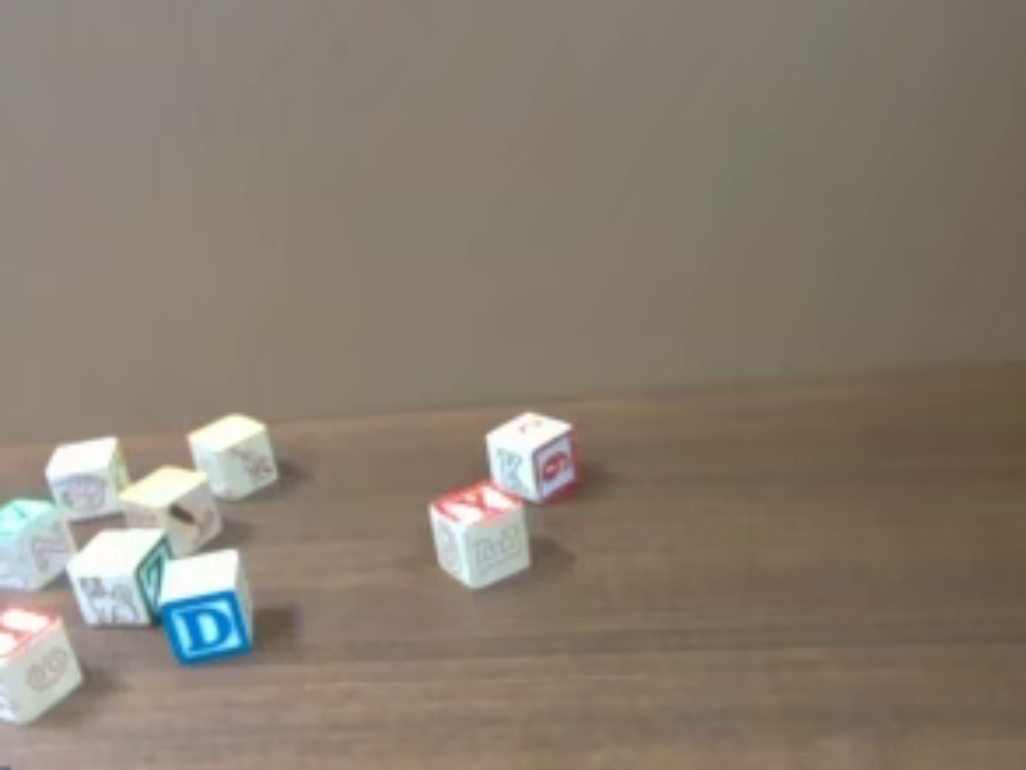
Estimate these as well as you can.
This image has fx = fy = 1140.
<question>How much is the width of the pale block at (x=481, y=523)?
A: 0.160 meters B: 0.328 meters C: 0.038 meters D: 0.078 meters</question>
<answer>C</answer>
